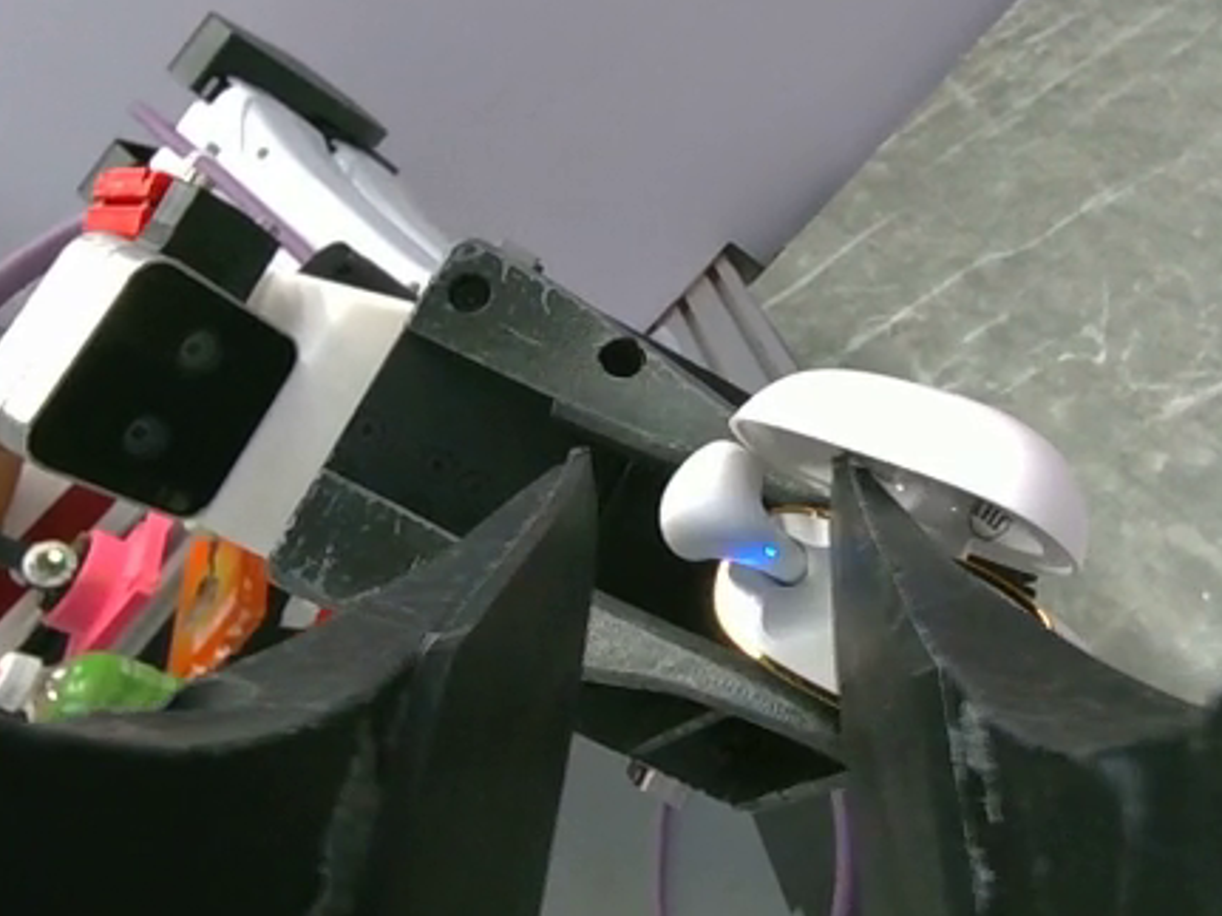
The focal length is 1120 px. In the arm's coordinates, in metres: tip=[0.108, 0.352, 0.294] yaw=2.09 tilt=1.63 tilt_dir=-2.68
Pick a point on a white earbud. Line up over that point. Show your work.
White earbud: at (713, 514)
Going straight down, the gripper lands at: (743, 513)
Offset right in the picture: about -0.003 m
Offset up in the picture: about 0.001 m
Picture right, in the arm's axes = (cos(yaw), sin(yaw)) = (cos(2.09), sin(2.09)) = (-0.496, 0.868)
Picture up, in the arm's axes = (-sin(yaw), cos(yaw)) = (-0.868, -0.496)
Move = offset right * picture right + offset up * picture up = -0.003 * (-0.496, 0.868) + 0.001 * (-0.868, -0.496) = (0.001, -0.003) m
Goal = tip + move = (0.108, 0.352) + (0.001, -0.003) = (0.109, 0.349) m
Distance to move = sqrt(0.001^2 + (-0.003)^2) = 0.003 m
Lined up before moving (within 0.02 m)? 0.003 < 0.02, so yes
